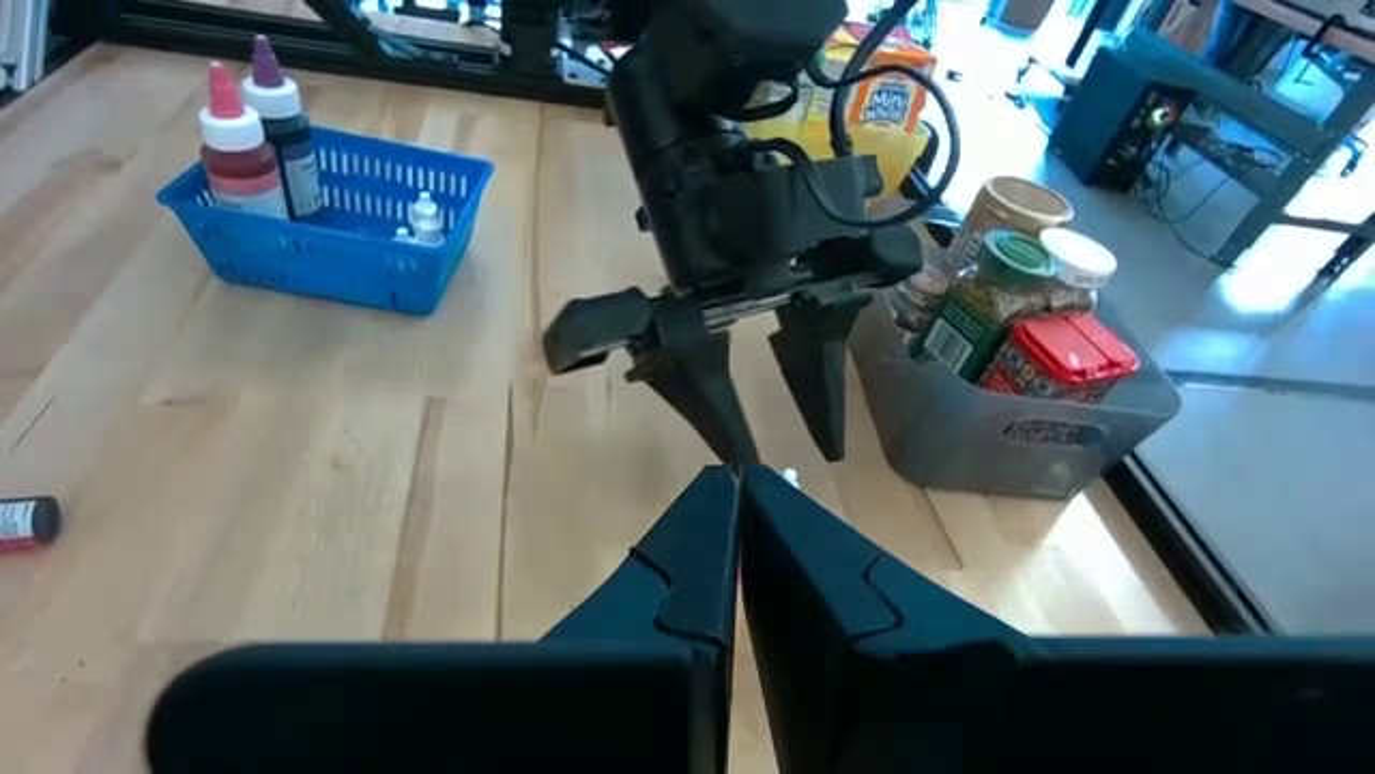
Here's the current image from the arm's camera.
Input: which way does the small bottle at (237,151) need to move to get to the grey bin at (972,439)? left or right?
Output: right
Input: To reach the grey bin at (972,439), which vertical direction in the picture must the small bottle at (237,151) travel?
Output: down
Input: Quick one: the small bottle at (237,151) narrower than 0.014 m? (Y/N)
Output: N
